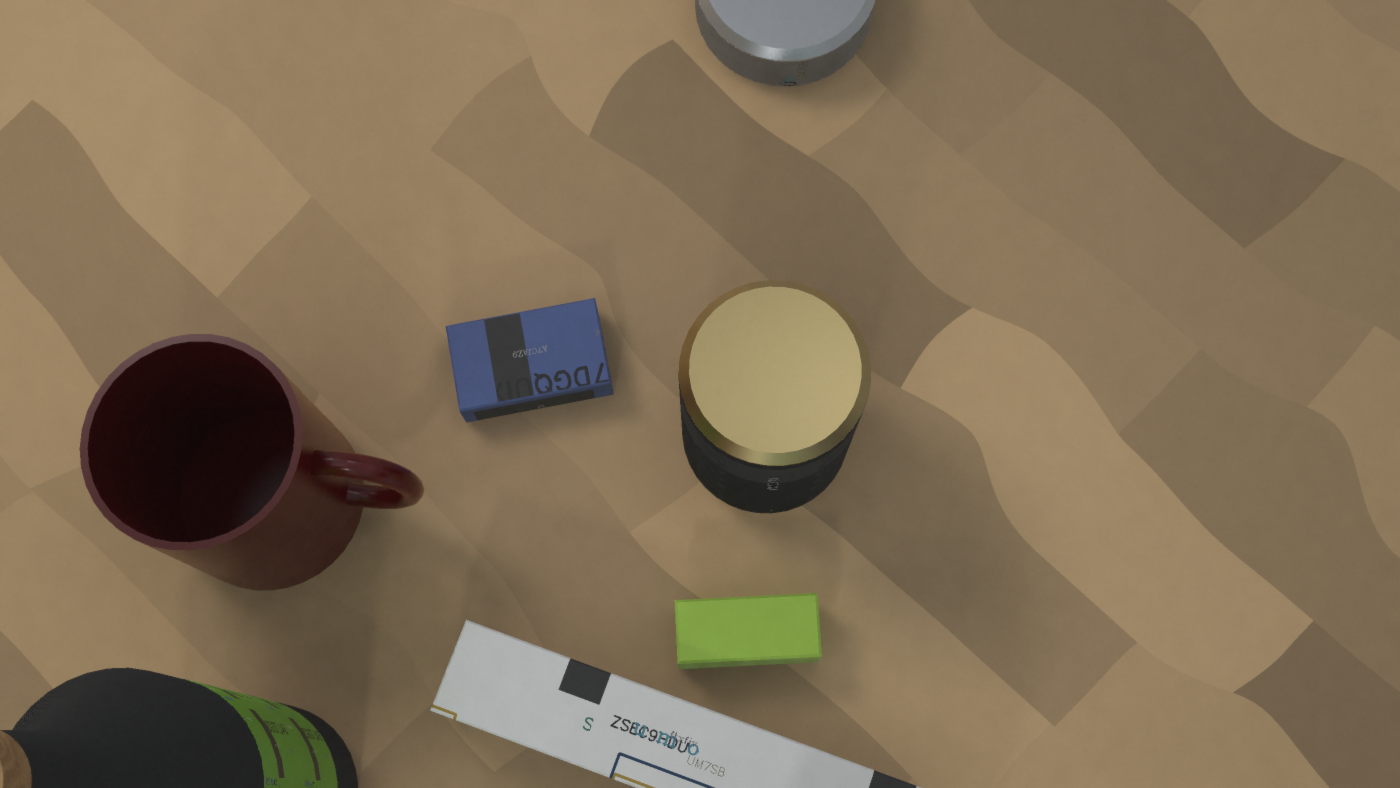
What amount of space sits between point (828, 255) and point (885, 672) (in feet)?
0.628

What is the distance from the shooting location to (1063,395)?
28.47 inches

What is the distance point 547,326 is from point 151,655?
0.223m

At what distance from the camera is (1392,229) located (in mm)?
742

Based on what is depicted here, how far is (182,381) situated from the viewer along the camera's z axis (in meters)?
0.651

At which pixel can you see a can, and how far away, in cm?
(771,394), 61.0 cm

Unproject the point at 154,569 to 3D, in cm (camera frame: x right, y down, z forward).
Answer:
(-24.0, 7.7, 70.5)

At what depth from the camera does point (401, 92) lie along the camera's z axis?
76.1 cm

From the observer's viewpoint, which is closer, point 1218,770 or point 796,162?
point 1218,770

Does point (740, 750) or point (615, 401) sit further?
point (615, 401)

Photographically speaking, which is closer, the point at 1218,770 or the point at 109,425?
the point at 109,425

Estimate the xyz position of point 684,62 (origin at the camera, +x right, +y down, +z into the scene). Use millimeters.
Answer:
(-7, -158, 765)

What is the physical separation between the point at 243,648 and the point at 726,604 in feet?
0.695

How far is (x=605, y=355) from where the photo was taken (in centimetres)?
70.6

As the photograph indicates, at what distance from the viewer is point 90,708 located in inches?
18.66

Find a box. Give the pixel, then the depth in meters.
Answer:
(529, 360), 0.705 meters

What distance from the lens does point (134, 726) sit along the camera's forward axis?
475mm

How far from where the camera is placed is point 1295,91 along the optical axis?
760mm

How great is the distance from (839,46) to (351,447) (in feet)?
0.937
